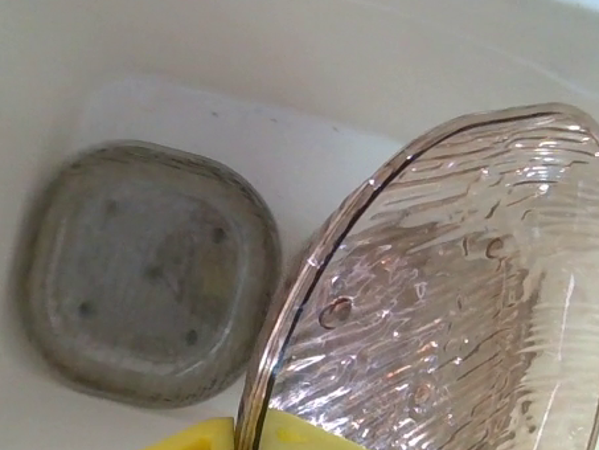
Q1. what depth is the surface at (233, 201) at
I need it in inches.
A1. 12.4 inches.

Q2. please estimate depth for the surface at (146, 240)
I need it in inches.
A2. 12.3 inches.

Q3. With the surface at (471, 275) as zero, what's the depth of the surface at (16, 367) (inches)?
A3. 5.8 inches.

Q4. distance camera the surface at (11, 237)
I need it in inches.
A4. 11.5 inches.

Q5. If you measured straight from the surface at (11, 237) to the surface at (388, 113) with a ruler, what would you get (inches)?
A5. 9.1 inches.

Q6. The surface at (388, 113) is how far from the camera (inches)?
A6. 11.9 inches.

